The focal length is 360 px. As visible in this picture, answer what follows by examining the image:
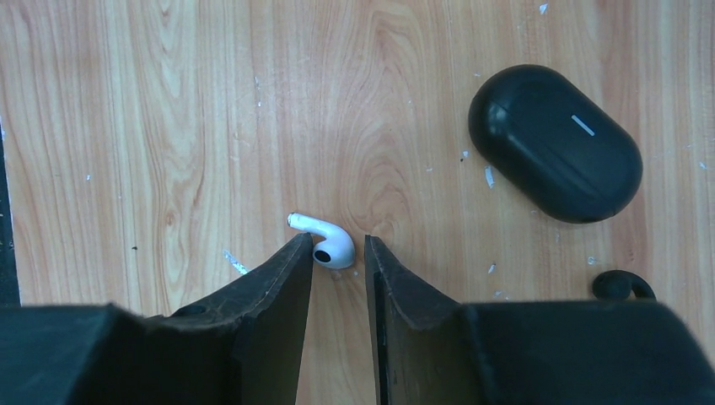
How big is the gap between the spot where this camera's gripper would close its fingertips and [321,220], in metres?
0.013

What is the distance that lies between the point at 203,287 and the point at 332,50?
0.380ft

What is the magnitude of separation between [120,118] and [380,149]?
11.4 cm

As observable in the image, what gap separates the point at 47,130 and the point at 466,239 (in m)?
0.189

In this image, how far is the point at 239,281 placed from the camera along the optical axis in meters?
0.094

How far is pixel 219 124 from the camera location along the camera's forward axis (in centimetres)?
15.4

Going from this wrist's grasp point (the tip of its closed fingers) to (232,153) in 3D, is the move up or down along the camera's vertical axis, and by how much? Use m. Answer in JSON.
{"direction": "up", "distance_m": 0.038}

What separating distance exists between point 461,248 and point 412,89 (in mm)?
69

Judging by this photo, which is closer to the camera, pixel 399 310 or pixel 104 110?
pixel 399 310

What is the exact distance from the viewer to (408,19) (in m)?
0.147

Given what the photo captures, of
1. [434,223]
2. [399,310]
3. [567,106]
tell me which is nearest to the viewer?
[399,310]

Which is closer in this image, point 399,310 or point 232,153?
point 399,310

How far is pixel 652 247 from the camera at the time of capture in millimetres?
146

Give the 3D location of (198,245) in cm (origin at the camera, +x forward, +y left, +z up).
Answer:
(15.7, 6.8, -2.0)

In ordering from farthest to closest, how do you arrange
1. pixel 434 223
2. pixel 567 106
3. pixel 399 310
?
pixel 434 223, pixel 567 106, pixel 399 310

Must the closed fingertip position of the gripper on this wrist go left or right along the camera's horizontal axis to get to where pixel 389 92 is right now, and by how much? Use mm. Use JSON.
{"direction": "right", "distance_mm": 21}

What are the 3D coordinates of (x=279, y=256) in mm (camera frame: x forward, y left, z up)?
(114, 23, -18)

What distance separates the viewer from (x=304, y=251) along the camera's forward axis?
0.413 feet

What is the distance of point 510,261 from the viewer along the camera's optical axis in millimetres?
149

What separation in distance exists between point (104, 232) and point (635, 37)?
0.237 meters

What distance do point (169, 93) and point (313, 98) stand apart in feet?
0.206

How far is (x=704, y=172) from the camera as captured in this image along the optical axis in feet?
0.469

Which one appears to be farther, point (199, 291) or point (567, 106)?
point (199, 291)

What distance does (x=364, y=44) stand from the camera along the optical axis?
0.149m

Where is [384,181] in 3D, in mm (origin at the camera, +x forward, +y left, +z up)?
(151, -13, 8)

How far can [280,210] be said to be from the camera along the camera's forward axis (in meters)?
0.154

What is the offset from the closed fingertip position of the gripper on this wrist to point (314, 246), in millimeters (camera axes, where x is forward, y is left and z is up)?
(0, 10, -1)
